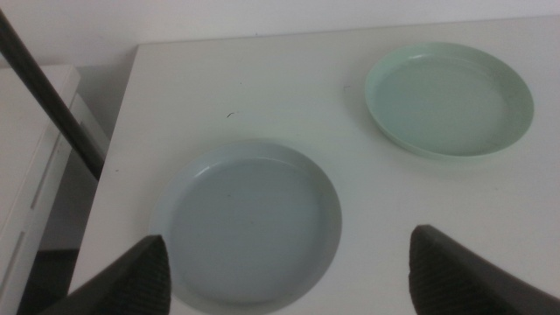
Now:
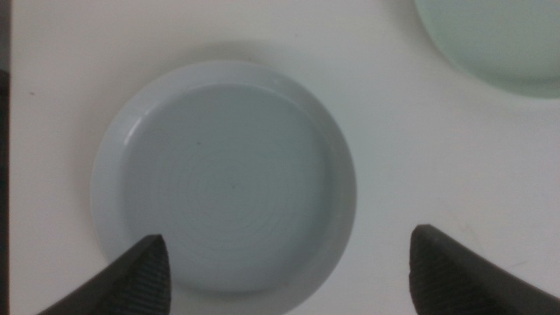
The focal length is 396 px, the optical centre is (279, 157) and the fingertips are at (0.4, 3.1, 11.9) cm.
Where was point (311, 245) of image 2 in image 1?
[309, 263]
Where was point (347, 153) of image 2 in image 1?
[334, 195]
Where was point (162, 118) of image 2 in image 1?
[204, 181]
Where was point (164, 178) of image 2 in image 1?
[202, 219]
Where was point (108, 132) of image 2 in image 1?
[166, 187]
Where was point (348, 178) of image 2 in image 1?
[335, 213]
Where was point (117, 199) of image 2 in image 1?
[167, 231]
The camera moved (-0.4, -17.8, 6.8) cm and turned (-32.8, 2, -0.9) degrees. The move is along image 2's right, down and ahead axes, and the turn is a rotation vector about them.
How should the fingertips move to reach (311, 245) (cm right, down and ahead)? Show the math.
Match in image 1: (309, 263)
Lens distortion: small
Corrected for the turn = (309, 263) rotated by (32.8, -2, 0.9) degrees = (295, 30)
Disparity in y = 30 − 245 = -215 px
Pixels from centre = 30 − 157 = -127 px
Depth = (focal length × move down − pixels from centre × move ahead) / disparity = (396 × (-17.8) − (-127) × 6.8) / (-215) = (-7048.8 − (-863.6)) / (-215) = -6185.2 / (-215) = 28.8 cm
Right of the camera = (x − centre x) × depth / focal length = (311 − 279) × 28.8 / 396 = 2.3 cm
Down from the camera = (y − centre y) × depth / focal length = (245 − 157) × 28.8 / 396 = 6.4 cm
From the fingertips = (right, down, depth) − fingertips = (2.3, 6.4, 28.8) − (0.4, 3.1, 11.9) = (1.9, 3.3, 16.9) cm
Between the fingers? no
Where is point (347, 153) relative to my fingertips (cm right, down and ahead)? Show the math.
Match in image 1: (334, 195)
Lens distortion: small
Corrected for the turn = (334, 195) rotated by (32.8, -2, 0.9) degrees = (327, -46)
Disparity in y = -46 − 153 = -199 px
Pixels from centre = -46 − 157 = -203 px
Depth = (focal length × move down − pixels from centre × move ahead) / disparity = (396 × (-17.8) − (-203) × 6.8) / (-199) = (-7048.8 − (-1380.4)) / (-199) = -5668.4 / (-199) = 28.5 cm
Right of the camera = (x − centre x) × depth / focal length = (347 − 279) × 28.5 / 396 = 4.9 cm
Down from the camera = (y − centre y) × depth / focal length = (153 − 157) × 28.5 / 396 = -0.3 cm
From the fingertips = (right, down, depth) − fingertips = (4.9, -0.3, 28.5) − (0.4, 3.1, 11.9) = (4.5, -3.4, 16.6) cm
Between the fingers? no
